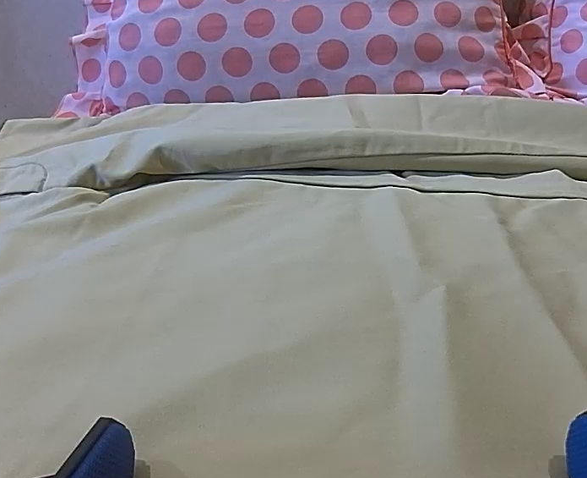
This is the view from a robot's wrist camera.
Q1. Need depth of pixel <545, 409> from the camera.
A1. 112 mm

Q2. Pixel <362, 35> farther than pixel <202, 183> by?
A2. 182 mm

Q3. Which is the more distant of pixel <317, 355> and pixel <311, 46>?
A3. Pixel <311, 46>

Q4. Measured from the camera, is pixel <298, 295> farther than pixel <246, 93>? Answer yes or no.
A4. No

Q5. How far from pixel <298, 295> is pixel <311, 46>?
A5. 345 mm

Q6. What is the Euclidean distance between pixel <545, 409> and pixel <246, 93>?
A6. 415 mm

Q7. Find the distance between pixel <202, 183> and pixel <317, 355>.
A7. 148 mm

